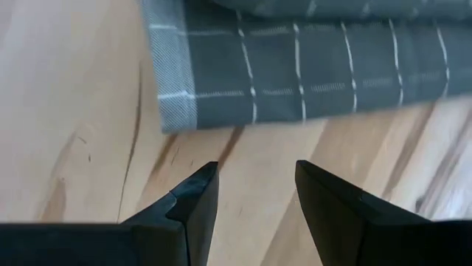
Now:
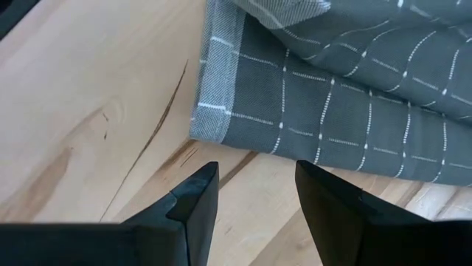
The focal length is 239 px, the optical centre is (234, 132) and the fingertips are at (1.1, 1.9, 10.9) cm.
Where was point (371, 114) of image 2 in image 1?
[350, 49]
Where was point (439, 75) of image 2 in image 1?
out of view
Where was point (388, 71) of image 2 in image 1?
out of view
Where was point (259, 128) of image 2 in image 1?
[231, 101]
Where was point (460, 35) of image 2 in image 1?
out of view
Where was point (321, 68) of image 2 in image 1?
[277, 18]
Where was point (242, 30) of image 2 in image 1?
[182, 7]
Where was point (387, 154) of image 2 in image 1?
[380, 84]
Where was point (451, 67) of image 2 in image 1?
out of view
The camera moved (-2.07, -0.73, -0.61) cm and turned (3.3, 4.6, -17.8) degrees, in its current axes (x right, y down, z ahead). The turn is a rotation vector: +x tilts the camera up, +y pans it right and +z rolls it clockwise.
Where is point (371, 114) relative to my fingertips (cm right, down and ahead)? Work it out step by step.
In image 1: (350, 49)
Lens distortion: small
Without the rotation = (350, 49) rotated by (-3.3, -4.6, 17.8) degrees = (342, 101)
Parallax in x = 342 − 371 = -29 px
Pixels from centre = 342 − 234 = 108 px
Depth = (focal length × move right − pixels from centre × move ahead) ÷ parallax = (239 × (-2.07) − 108 × (-0.61)) ÷ (-29) = (-494.73 − (-65.88)) ÷ (-29) = -428.85 ÷ (-29) = 14.8 cm
Right of the camera = (x − centre x) × depth ÷ focal length = (371 − 234) × 14.8 ÷ 239 = 8.5 cm
Down from the camera = (y − centre y) × depth ÷ focal length = (114 − 132) × 14.8 ÷ 239 = -1.1 cm
From the fingertips = (right, down, depth) − fingertips = (8.5, -1.1, 14.8) − (1.1, 1.9, 10.9) = (7.4, -3.0, 3.9) cm
Between the fingers? no
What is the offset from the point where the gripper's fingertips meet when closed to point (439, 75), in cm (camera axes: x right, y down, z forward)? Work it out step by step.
In image 1: out of view, so can't triangulate
Estimated depth ≈ 14.2 cm
Right of the camera ≈ 12.4 cm
Down from the camera ≈ -3.4 cm
From the fingertips = (right, down, depth) − fingertips = (12.4, -3.4, 14.2) − (1.1, 1.9, 10.9) = (11.3, -5.3, 3.3) cm
Between the fingers? no
